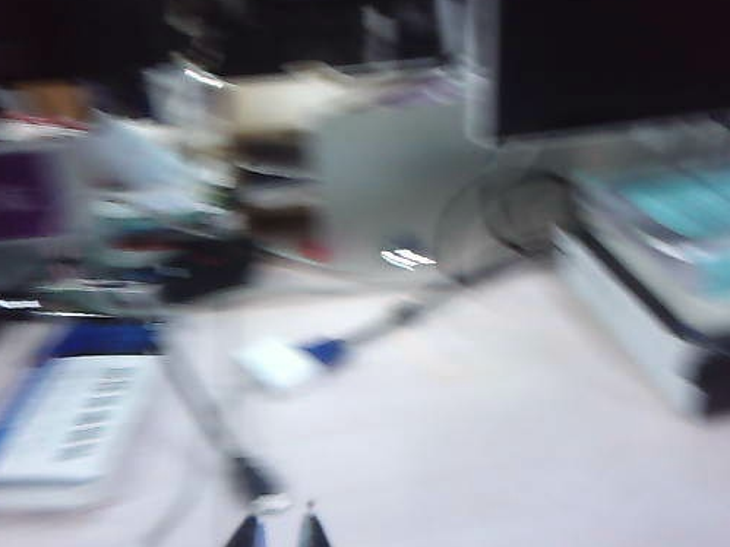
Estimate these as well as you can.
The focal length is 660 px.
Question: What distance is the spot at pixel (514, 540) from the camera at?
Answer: 38.8 cm

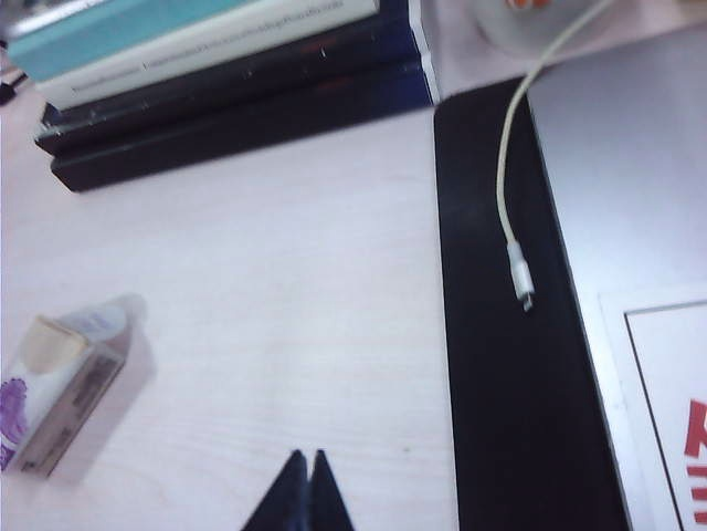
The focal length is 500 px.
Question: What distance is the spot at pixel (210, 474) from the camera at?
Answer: 24.4 cm

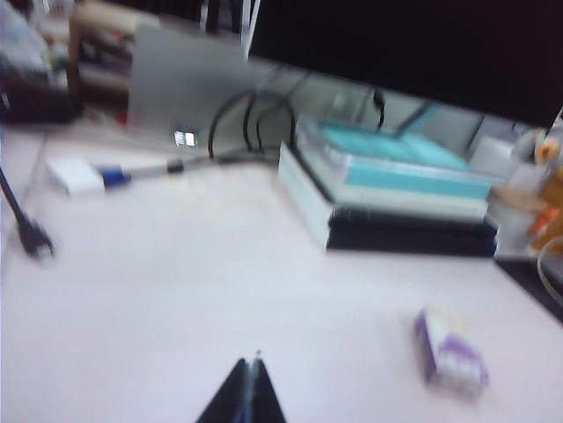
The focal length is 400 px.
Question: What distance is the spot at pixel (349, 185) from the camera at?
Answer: 50.6 cm

